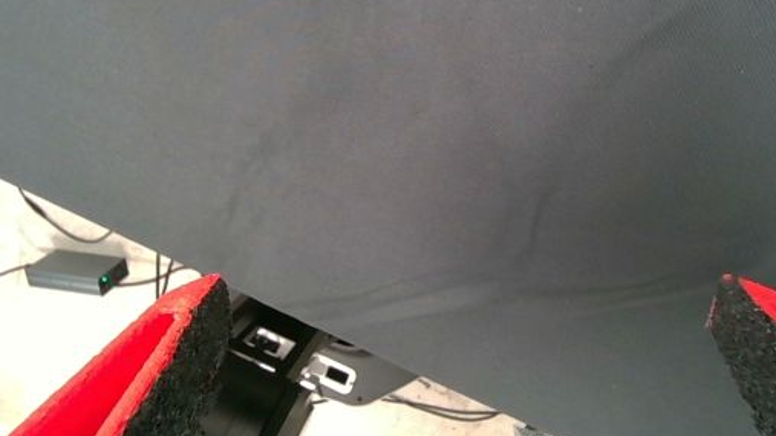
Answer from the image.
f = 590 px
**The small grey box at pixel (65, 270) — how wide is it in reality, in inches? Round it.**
4 inches

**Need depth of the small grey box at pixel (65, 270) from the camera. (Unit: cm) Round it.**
139 centimeters

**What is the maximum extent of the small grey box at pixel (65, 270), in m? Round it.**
0.22 meters

